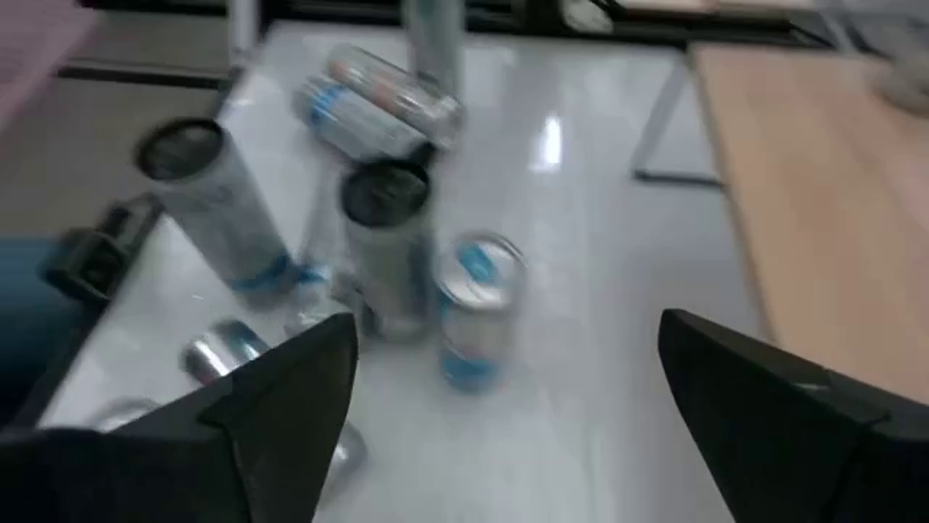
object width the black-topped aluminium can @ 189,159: 2.1 in
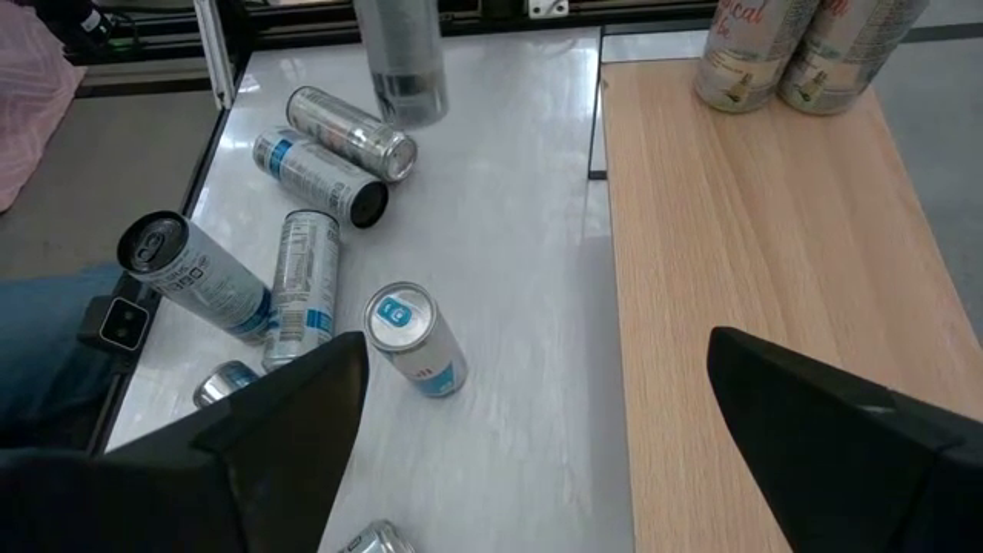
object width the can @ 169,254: 2.2 in
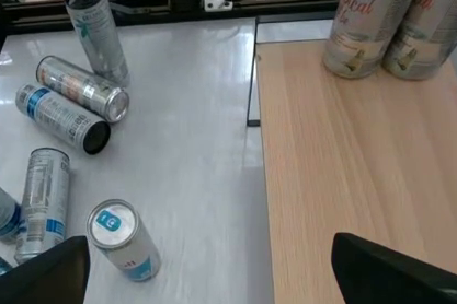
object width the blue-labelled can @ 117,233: 1.9 in
